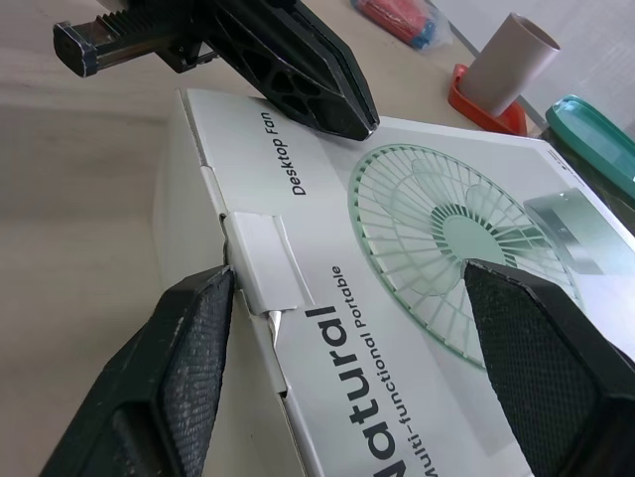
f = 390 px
Under 10 inches from the camera, the point at 529,233? (Y/N)
Y.
Measure how far the point at 522,322 and the point at 348,289 are from each other. Answer in inches. Reply in plain English.
Between the point at 522,322 and the point at 348,289, the distance is 1.8 inches.
camera to the point at 24,396 distance pls
Answer in inches. Reply in plain English.
The distance from the camera to the point at 24,396 comes out to 5.1 inches.
Give me the range from the camera to the point at 155,316. Answer in inches. Reply in plain English.
The camera depth at the point at 155,316 is 2.9 inches.
